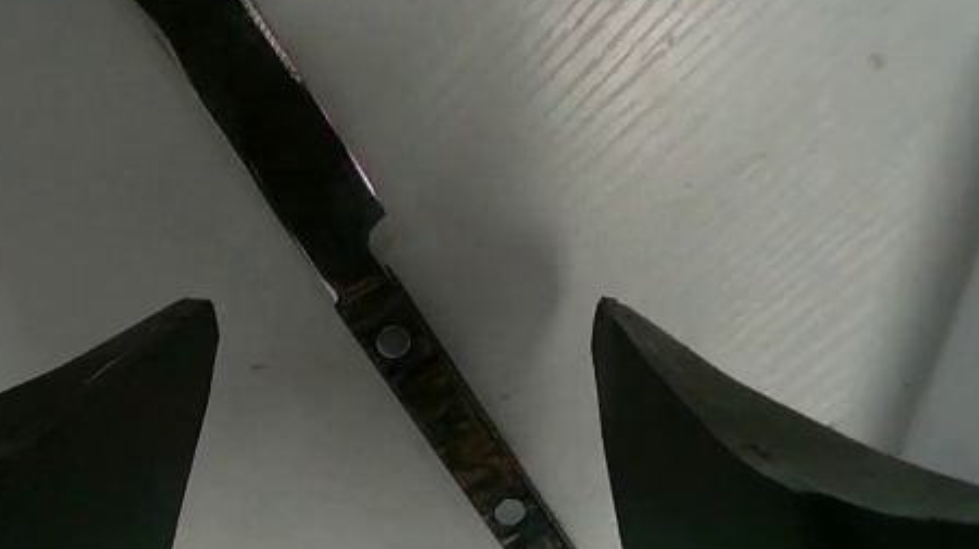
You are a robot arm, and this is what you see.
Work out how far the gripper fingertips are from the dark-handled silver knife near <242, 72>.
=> 5.1 cm.
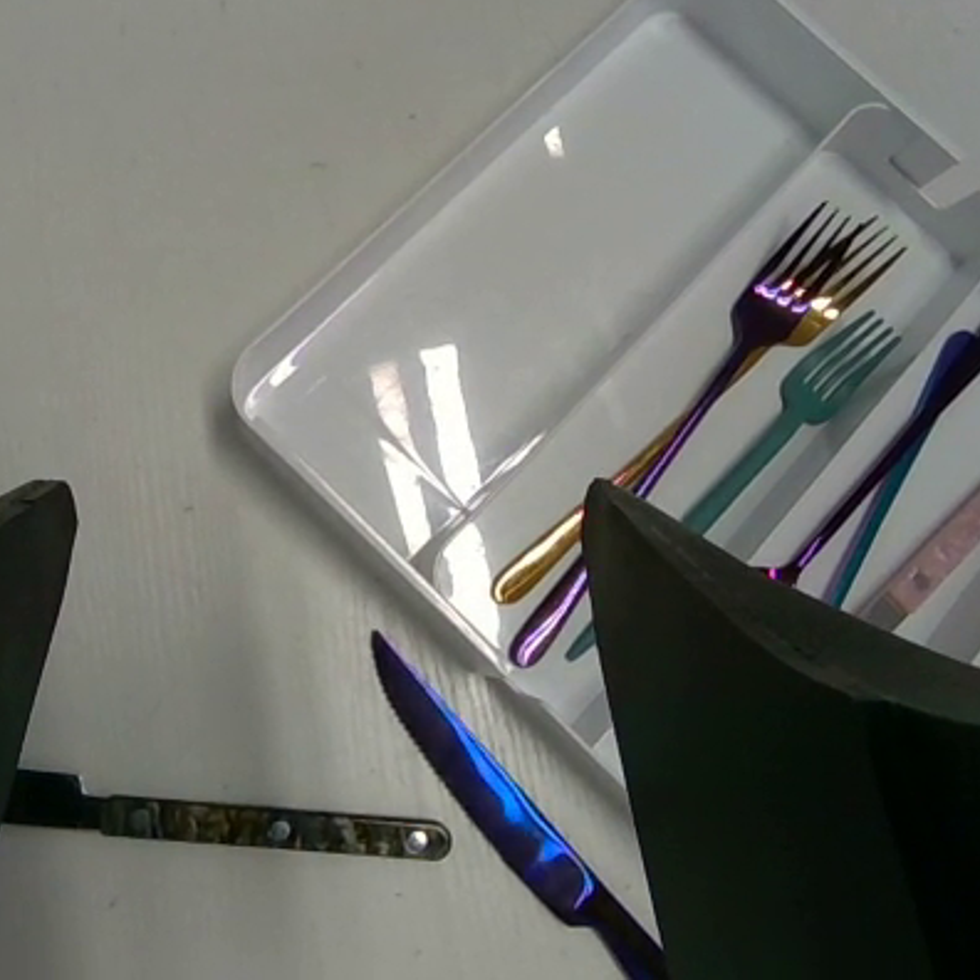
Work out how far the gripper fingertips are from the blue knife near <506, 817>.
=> 23.0 cm.
